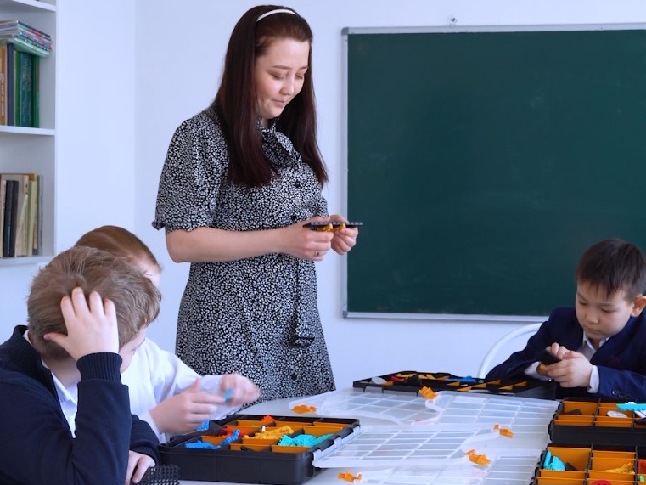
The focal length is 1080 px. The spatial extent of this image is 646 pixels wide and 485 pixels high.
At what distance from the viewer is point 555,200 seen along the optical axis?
3.83m

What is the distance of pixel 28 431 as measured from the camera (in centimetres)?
143

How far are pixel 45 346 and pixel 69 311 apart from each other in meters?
0.10

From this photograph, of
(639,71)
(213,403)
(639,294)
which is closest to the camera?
(213,403)

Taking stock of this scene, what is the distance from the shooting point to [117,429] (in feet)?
4.71

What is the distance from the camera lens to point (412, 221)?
3.95 m

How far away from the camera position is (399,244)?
3976 mm

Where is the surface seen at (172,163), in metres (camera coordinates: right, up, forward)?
(-0.31, 0.16, 2.26)

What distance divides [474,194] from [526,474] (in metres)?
2.42

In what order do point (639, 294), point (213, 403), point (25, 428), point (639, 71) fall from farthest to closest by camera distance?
point (639, 71) → point (639, 294) → point (213, 403) → point (25, 428)

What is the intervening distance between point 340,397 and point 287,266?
0.31 meters

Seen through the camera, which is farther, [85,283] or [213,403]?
[213,403]

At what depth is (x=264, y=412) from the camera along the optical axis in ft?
6.75

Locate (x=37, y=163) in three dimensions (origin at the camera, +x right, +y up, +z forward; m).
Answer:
(-0.97, 0.27, 3.76)

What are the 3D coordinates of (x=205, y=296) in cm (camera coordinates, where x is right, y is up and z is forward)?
(-25, -11, 231)

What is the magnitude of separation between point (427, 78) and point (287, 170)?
169cm

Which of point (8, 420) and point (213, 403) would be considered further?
point (213, 403)

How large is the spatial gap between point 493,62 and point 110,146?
57.7 inches

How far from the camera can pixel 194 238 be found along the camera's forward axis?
2.21 metres

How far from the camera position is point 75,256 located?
1.60m

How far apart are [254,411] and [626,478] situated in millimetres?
908

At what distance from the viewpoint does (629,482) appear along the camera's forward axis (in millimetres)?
1309

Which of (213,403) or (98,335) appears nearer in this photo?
(98,335)
